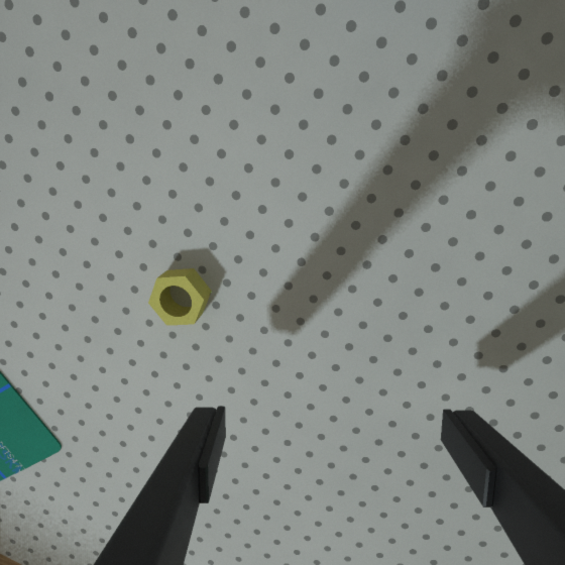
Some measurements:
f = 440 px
to reach the nut the gripper should move how much each direction in its frame Answer: Left 2.0 inches, up 1.2 inches, forward 0.8 inches
Where does the point at column 49, row 49 sit, left or right, with respect to the gripper? Answer: Left
How much reach is still needed along the approach axis to get level with the point at column 150, row 334? Answer: 1.1 inches
Determine if the point at column 150, row 334 is positioned left of the end effector. Yes or no? Answer: Yes
